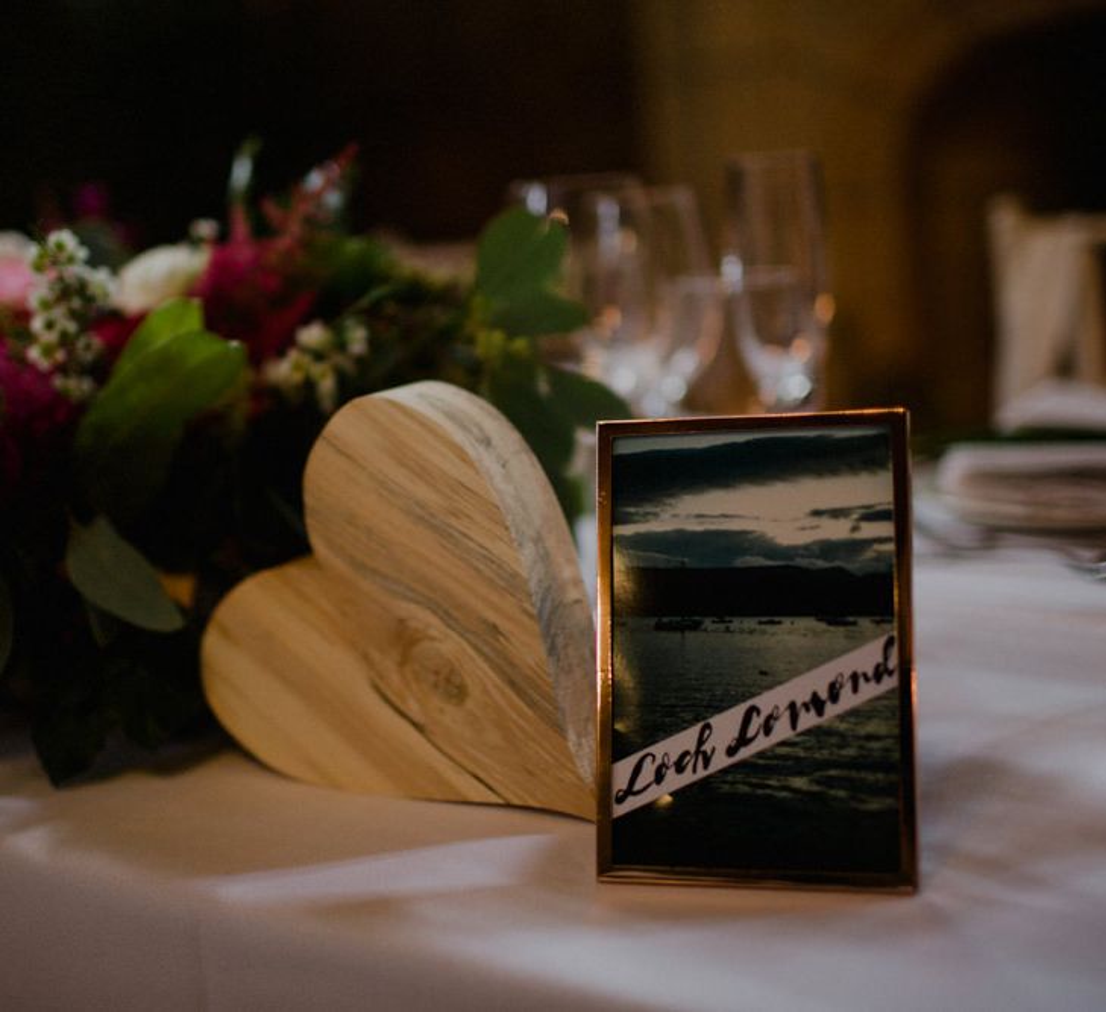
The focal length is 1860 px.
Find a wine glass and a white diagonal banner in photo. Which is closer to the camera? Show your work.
Wine glass: at (777, 275), depth ≈ 105.3 cm
White diagonal banner in photo: at (754, 724), depth ≈ 65.5 cm
Comparison: 65.5 < 105.3
Answer: white diagonal banner in photo
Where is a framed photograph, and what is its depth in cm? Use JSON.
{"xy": [757, 651], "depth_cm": 66.1}
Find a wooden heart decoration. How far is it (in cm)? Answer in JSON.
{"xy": [417, 619], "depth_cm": 74.2}
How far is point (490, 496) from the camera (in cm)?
69.9
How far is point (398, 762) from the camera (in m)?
0.748
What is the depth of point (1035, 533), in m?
1.014
